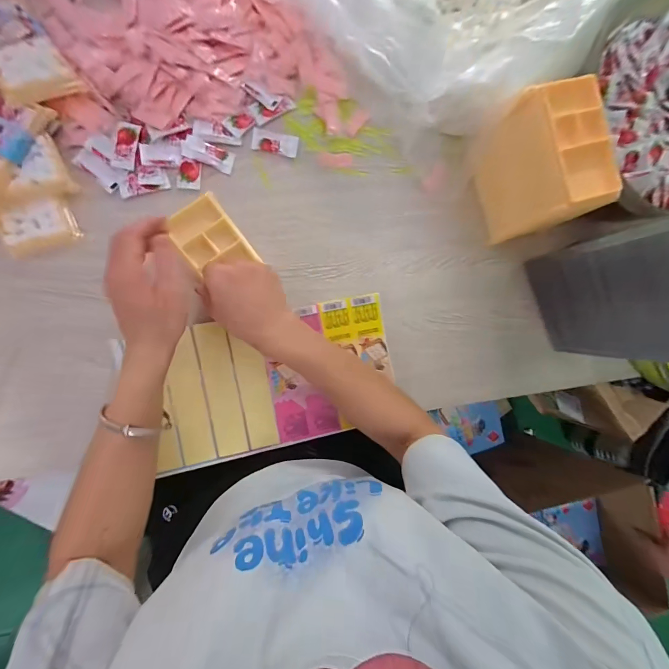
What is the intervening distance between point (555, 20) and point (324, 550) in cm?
59.0

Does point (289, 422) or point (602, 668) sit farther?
point (289, 422)

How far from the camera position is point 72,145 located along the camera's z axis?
0.39 meters

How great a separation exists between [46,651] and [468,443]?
85.7cm

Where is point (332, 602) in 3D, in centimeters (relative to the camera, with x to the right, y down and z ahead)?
(-0.1, 18.8, 22.8)

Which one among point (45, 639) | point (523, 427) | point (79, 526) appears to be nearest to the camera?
point (45, 639)

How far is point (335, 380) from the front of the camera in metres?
0.37

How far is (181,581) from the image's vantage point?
267 mm

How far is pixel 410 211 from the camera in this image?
45.1cm

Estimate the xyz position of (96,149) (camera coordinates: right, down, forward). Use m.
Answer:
(-0.287, -0.224, 0.392)

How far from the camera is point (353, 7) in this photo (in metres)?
0.38

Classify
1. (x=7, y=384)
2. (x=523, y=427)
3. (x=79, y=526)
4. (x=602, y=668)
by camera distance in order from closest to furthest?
(x=602, y=668)
(x=79, y=526)
(x=7, y=384)
(x=523, y=427)

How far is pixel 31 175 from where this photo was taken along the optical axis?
1.183ft

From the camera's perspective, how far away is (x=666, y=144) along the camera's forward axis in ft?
1.46

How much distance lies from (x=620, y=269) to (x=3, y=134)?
0.68m

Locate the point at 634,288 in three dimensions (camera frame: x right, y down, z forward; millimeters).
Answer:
(310, -48, 335)

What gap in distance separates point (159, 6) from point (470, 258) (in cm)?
50.5

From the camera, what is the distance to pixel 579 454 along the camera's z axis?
1.14 metres

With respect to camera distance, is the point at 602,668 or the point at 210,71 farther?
the point at 210,71

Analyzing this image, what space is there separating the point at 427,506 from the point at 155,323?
29.4 centimetres

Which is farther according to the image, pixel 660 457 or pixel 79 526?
pixel 660 457

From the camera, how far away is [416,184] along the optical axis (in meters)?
0.45

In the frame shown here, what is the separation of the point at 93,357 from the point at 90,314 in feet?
0.18
